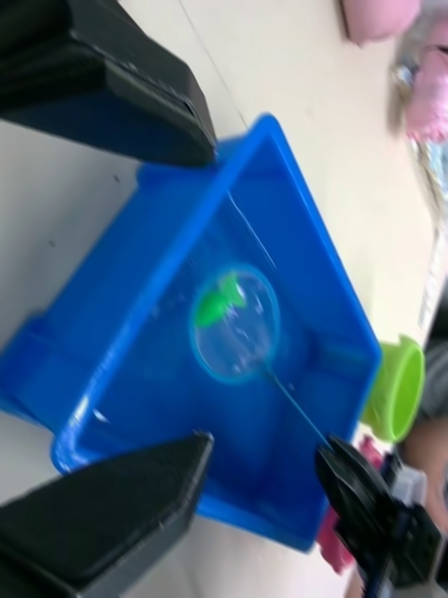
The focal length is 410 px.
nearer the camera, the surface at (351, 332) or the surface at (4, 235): the surface at (4, 235)
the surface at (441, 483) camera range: 35 inches
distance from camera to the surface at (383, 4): 16 inches
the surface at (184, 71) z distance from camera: 3 inches
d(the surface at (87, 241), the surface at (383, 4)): 15 inches
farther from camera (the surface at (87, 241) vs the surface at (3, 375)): the surface at (87, 241)
